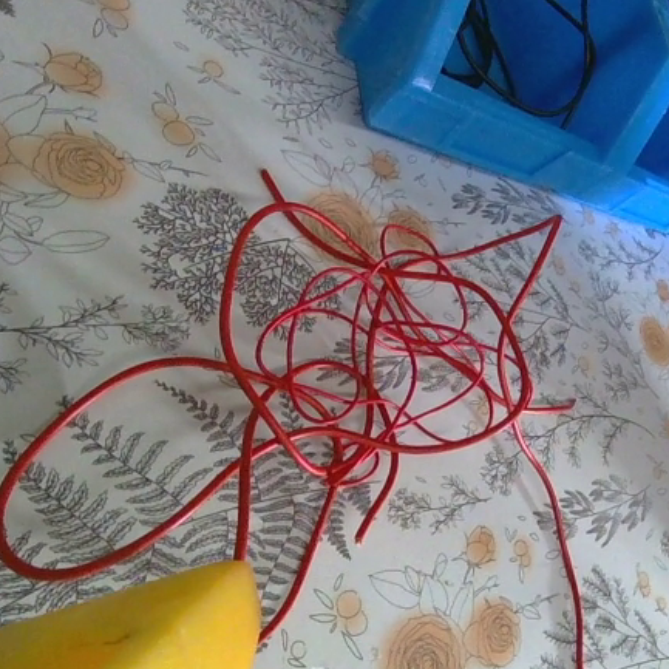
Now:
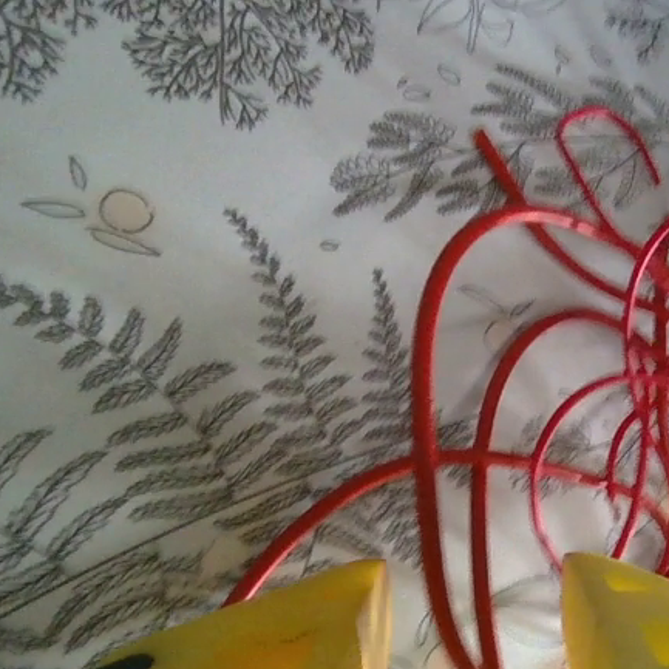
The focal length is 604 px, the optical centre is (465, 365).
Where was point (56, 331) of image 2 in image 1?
[201, 415]
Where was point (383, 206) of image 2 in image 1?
[338, 379]
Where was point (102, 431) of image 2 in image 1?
[212, 460]
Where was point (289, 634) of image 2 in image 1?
on the gripper
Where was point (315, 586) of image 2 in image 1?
on the gripper
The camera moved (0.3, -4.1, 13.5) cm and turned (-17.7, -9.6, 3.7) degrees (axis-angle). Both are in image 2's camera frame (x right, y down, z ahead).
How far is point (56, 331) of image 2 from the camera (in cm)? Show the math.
Same point in image 1: (201, 415)
Lens distortion: small
Without the rotation = (201, 415) rotated by (17.7, 9.6, -3.7) degrees = (309, 241)
Shift in x = 309 − 56 = 253 px
Pixels from centre = 309 − 465 = -156 px
Depth = (focal length × move right − pixels from centre × move ahead) / shift = (604 × 0.3 − (-156) × 13.5) / 253 = (181.2 − (-2106)) / 253 = 2287.2 / 253 = 9.0 cm
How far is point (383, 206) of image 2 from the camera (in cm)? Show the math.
Same point in image 1: (338, 379)
Lens distortion: small
Without the rotation = (338, 379) rotated by (17.7, 9.6, -3.7) degrees = (434, 194)
Shift in x = 434 − 383 = 51 px
Pixels from centre = 434 − 465 = -31 px
Depth = (focal length × move right − pixels from centre × move ahead) / shift = (604 × 0.3 − (-31) × 13.5) / 51 = (181.2 − (-418.5)) / 51 = 599.7 / 51 = 11.8 cm
